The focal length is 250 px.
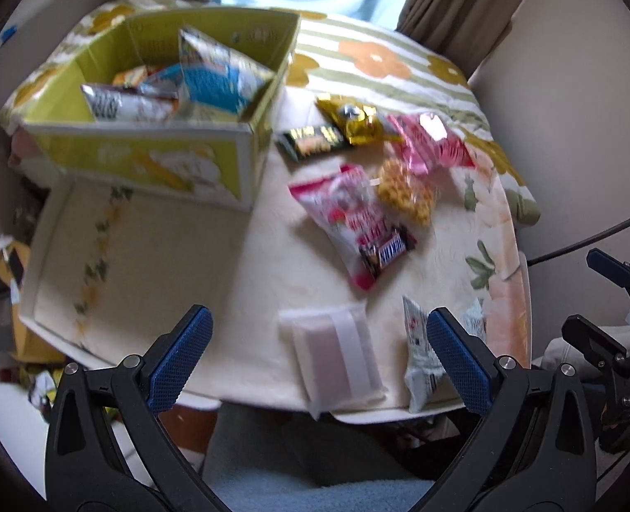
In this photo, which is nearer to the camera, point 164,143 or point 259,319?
point 164,143

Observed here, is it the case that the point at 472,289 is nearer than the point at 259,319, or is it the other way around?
the point at 259,319

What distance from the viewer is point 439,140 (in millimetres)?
276

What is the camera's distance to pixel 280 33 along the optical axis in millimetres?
246

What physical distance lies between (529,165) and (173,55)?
110.6 centimetres

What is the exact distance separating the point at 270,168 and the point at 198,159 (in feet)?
0.39

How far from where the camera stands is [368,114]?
291 millimetres

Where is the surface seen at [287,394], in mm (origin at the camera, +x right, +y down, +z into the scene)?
(-26, 131, 213)

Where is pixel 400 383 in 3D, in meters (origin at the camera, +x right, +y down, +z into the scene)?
(0.089, 0.137, 0.234)

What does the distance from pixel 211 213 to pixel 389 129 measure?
24.7cm

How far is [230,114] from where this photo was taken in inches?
7.04

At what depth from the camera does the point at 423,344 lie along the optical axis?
19.7cm

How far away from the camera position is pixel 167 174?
19.5 cm

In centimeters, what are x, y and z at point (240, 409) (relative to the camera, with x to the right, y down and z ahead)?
(-7.1, 14.7, 20.2)

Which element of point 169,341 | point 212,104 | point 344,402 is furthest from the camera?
point 344,402

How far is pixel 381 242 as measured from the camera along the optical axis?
0.25 m

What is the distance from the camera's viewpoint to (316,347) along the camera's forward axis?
21.0cm

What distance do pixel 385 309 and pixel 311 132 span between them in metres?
0.23

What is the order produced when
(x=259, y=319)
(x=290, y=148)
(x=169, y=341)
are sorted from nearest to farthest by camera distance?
(x=169, y=341) < (x=259, y=319) < (x=290, y=148)

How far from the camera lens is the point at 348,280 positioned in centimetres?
26.1

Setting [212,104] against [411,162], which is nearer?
[212,104]

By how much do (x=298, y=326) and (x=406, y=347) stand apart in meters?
0.12

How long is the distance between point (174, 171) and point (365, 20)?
1.51 meters
